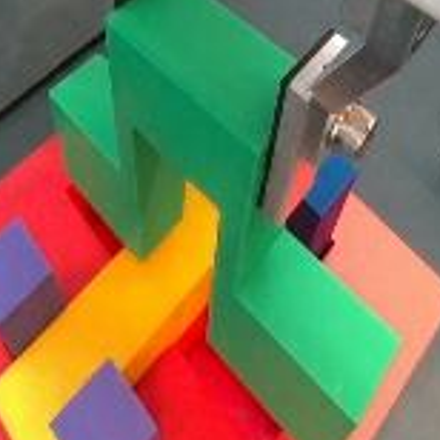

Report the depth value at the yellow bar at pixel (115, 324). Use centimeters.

around 21.2 cm

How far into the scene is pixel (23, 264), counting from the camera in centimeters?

around 19.2 cm

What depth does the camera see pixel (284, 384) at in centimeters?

around 17.8 cm

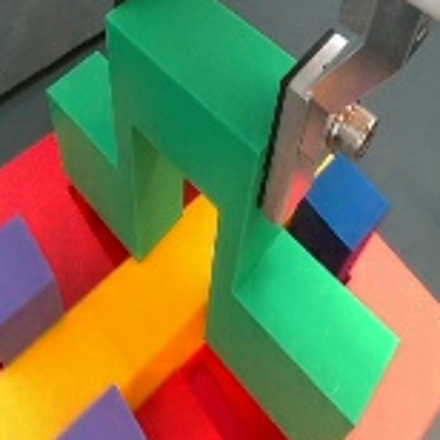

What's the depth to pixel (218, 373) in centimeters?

around 26.5 cm

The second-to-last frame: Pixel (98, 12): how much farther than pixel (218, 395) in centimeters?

around 11.9 cm

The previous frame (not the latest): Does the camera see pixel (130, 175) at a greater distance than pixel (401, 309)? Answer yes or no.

no

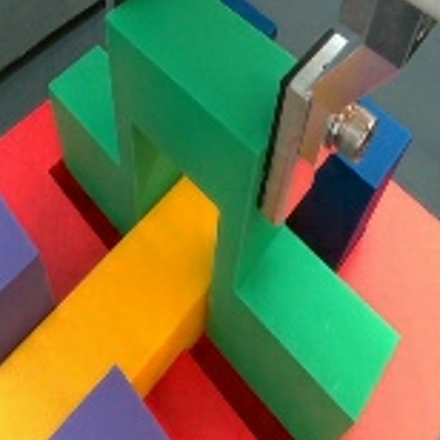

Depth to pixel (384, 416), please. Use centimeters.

around 19.7 cm

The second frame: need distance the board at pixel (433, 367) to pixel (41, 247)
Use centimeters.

around 21.3 cm

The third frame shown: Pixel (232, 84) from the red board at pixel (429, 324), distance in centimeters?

around 14.3 cm

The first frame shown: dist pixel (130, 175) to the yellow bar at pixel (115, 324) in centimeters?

around 5.8 cm

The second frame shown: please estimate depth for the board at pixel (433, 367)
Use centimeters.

around 24.5 cm

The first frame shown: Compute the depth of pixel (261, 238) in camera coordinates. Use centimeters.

around 16.6 cm

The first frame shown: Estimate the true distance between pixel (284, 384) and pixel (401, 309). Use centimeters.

around 11.1 cm

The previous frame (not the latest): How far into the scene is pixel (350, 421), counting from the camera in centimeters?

around 15.3 cm

